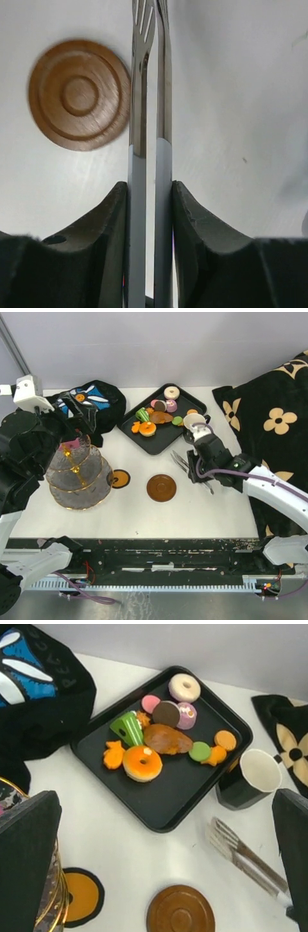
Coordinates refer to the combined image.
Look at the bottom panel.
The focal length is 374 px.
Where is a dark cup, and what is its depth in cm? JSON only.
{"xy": [248, 779], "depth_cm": 61.7}
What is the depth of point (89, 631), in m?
0.713
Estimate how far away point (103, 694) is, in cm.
73.0
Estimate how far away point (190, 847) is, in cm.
63.7
